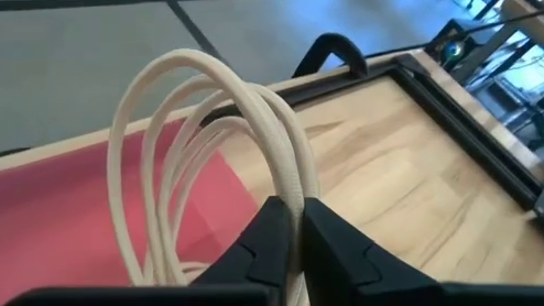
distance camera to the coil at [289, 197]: 3.9 in
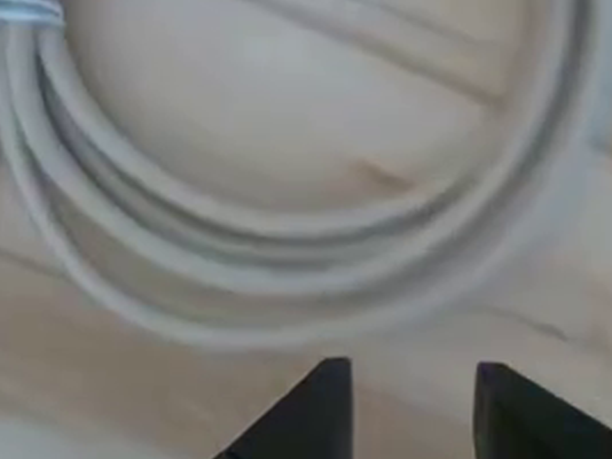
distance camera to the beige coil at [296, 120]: 7.2 in
